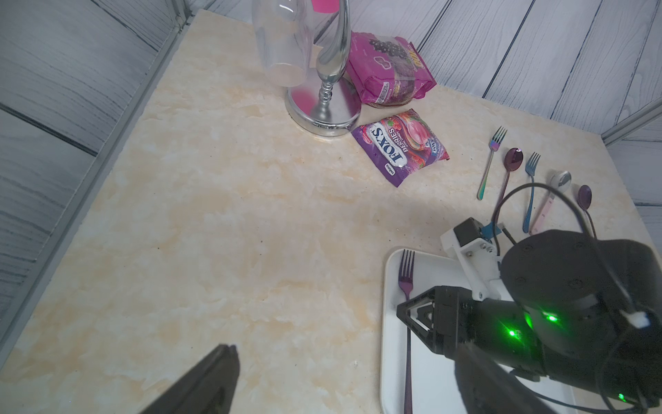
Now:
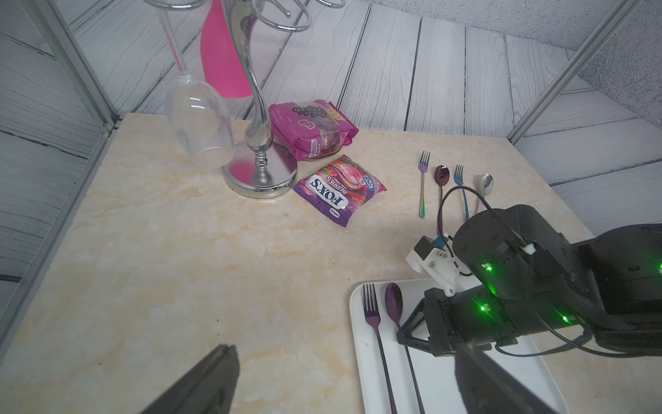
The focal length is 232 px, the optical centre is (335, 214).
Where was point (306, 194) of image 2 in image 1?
[364, 142]
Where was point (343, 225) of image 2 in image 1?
[396, 184]
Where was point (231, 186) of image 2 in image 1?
[291, 114]
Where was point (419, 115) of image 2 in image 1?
[506, 83]
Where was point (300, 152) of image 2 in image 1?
[367, 94]
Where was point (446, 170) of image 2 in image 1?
[520, 155]
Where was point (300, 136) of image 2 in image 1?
[373, 74]
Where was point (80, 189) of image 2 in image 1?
[150, 81]
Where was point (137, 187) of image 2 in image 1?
[201, 92]
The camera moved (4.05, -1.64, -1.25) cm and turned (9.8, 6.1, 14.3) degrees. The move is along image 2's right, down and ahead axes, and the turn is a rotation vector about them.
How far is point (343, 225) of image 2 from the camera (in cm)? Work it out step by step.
Match in image 1: (396, 184)
Lens distortion: small
With the camera's turn undone = (396, 184) rotated by (-9.8, -6.1, -14.3) degrees = (366, 213)
Disparity in x = 366 - 343 = 23 px
Pixels from centre = 366 - 335 = 31 px
Depth = (focal length × move right - pixels from centre × move ahead) / disparity = (232 × 4.05 - 31 × (-1.25)) / 23 = (939.6 - (-38.75)) / 23 = 978.35 / 23 = 42.5 cm
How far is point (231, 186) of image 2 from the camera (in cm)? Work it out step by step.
Match in image 1: (291, 114)
Lens distortion: small, but non-square pixels can throw off triangulation
Depth by eye ≈ 42.7 cm
